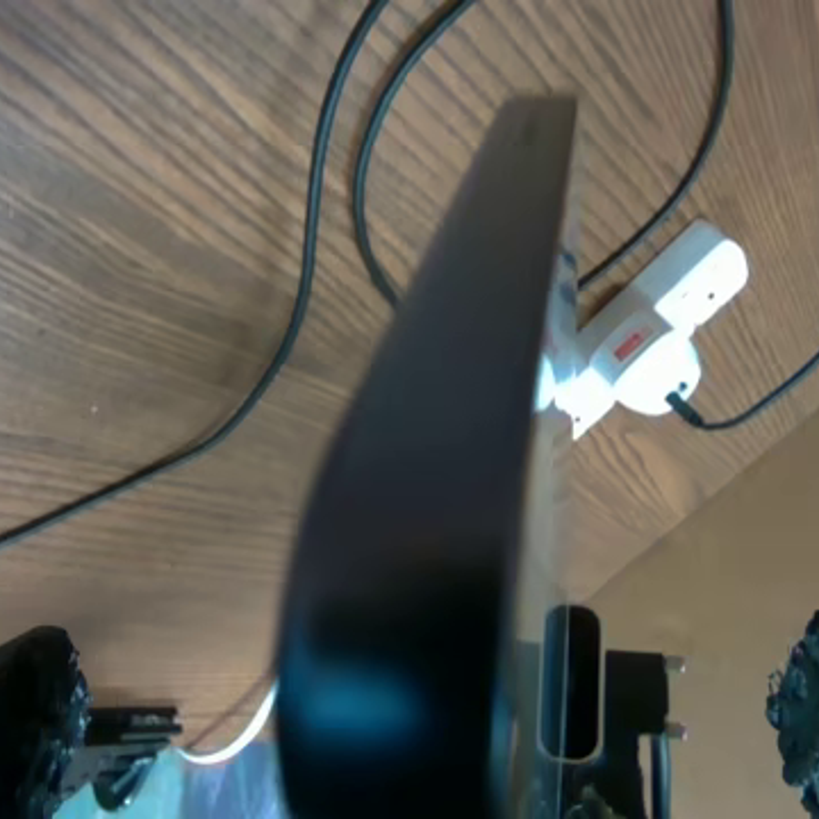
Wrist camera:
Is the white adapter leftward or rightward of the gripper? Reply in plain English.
From what I can see, right.
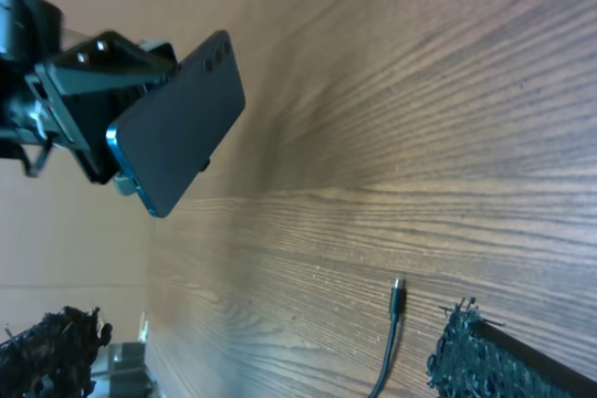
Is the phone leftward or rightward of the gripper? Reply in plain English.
From what I can see, left.
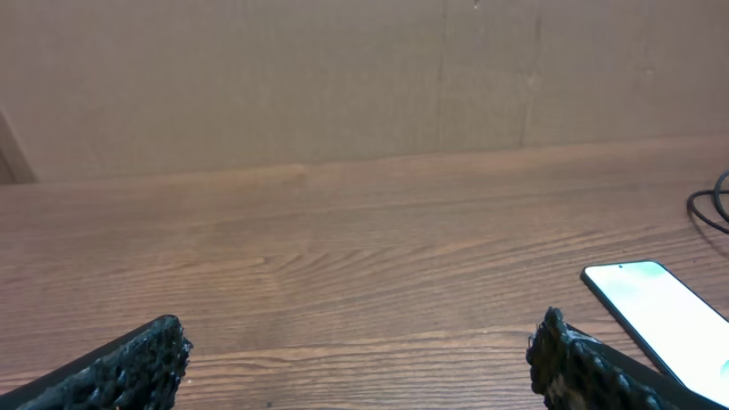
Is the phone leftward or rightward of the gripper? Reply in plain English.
From what I can see, right.
